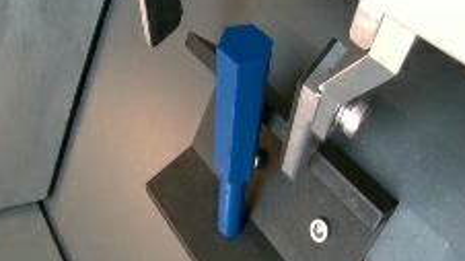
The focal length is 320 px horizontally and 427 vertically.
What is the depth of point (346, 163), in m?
0.154
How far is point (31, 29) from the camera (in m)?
0.306
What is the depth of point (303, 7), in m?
0.192
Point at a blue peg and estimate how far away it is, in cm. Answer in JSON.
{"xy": [243, 50], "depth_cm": 12.3}
